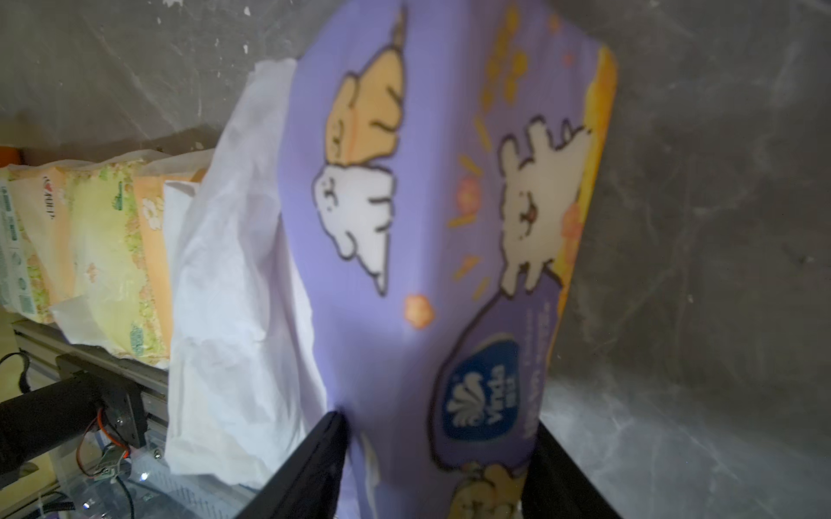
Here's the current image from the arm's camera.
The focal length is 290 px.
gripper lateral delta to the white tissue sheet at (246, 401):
7.4 cm left.
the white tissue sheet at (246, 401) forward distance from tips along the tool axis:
2.0 cm.
